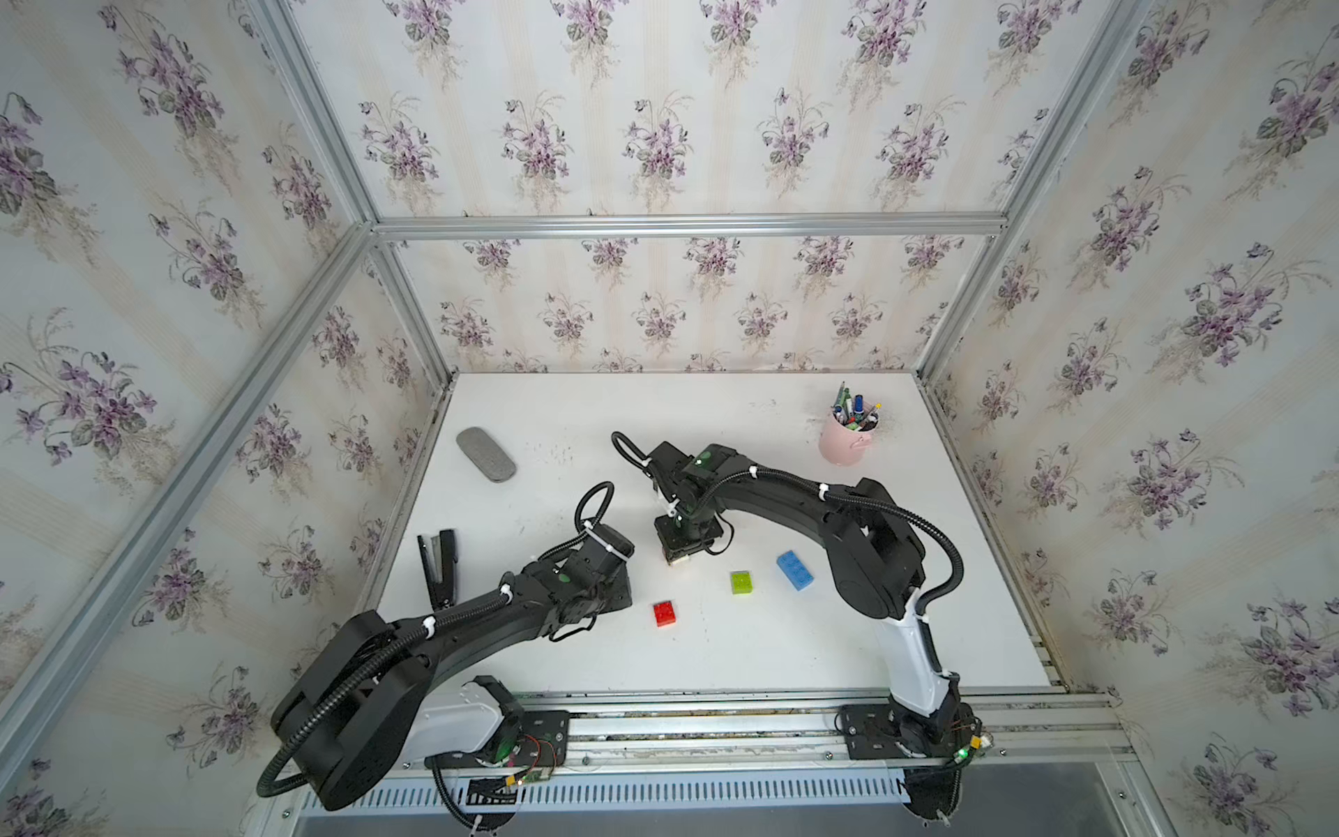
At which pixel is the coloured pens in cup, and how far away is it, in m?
(849, 410), 1.027 m
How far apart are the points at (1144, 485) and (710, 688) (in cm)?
69.9
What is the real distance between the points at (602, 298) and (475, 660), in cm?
78.2
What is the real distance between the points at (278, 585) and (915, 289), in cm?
127.3
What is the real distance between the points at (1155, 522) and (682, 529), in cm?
66.6
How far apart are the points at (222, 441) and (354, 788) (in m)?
0.438
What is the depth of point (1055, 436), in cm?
88.8
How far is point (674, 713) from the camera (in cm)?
77.5
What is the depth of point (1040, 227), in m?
0.918
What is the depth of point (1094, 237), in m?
0.803
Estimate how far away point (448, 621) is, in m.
0.492
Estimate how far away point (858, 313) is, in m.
1.156
